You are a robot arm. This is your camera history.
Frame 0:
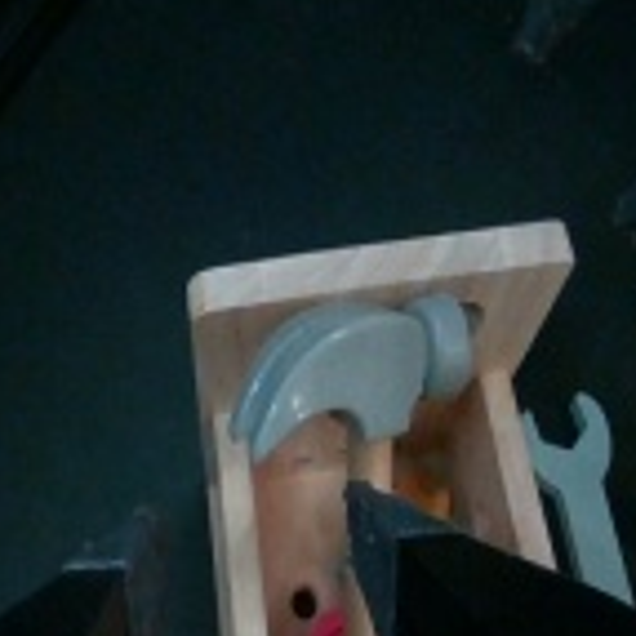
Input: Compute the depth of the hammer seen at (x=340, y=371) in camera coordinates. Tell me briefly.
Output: Estimated at 200 mm.
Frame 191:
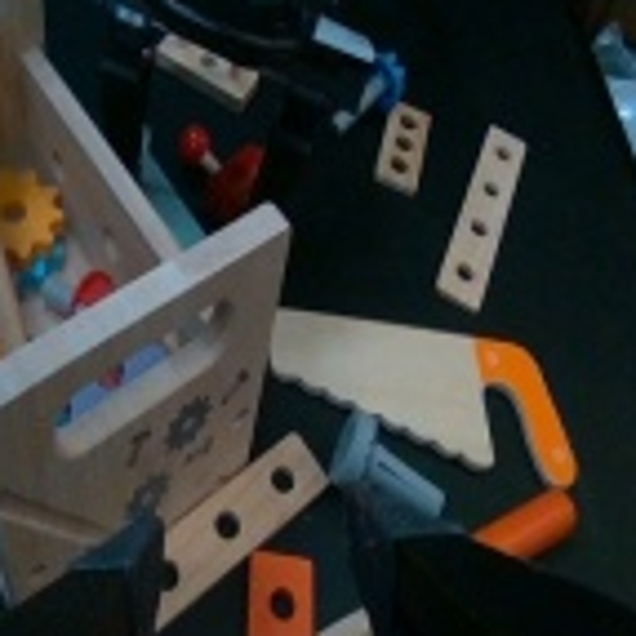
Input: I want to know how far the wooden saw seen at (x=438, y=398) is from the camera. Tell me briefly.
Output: I'd estimate 398 mm.
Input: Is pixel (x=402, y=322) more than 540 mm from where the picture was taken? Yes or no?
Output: no
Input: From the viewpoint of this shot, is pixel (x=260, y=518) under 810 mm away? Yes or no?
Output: yes
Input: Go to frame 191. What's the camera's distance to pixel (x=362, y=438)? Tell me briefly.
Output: It's roughly 342 mm from the lens.
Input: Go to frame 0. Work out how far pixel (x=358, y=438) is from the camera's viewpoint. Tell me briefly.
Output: 213 mm.
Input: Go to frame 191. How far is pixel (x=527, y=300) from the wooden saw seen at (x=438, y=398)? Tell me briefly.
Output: Around 103 mm.
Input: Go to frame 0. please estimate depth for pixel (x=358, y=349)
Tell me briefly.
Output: Looks like 201 mm.
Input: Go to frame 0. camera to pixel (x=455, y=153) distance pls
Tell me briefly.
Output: Roughly 416 mm from the viewpoint.
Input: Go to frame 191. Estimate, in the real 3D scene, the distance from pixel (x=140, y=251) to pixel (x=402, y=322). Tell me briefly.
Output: Close to 171 mm.
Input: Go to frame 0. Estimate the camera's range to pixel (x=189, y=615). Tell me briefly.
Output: Roughly 298 mm.
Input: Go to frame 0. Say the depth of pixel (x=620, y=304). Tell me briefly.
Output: Somewhere near 386 mm.
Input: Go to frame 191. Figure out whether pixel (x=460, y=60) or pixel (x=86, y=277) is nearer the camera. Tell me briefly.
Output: Going with pixel (x=86, y=277).
